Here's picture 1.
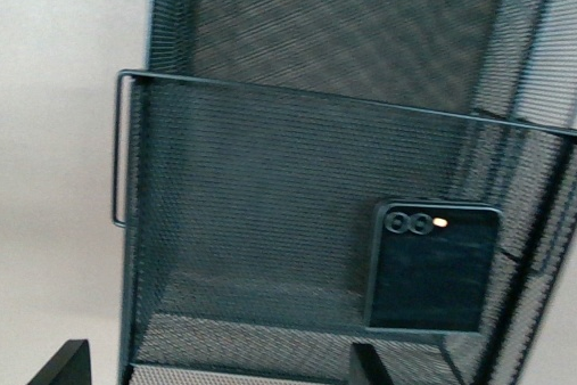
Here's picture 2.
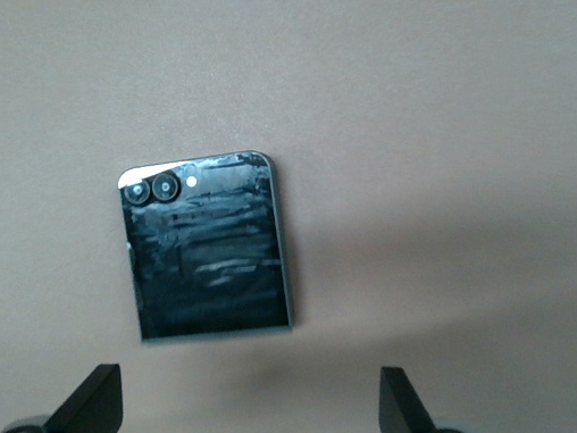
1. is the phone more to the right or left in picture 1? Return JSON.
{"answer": "right"}
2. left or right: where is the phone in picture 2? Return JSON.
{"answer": "left"}
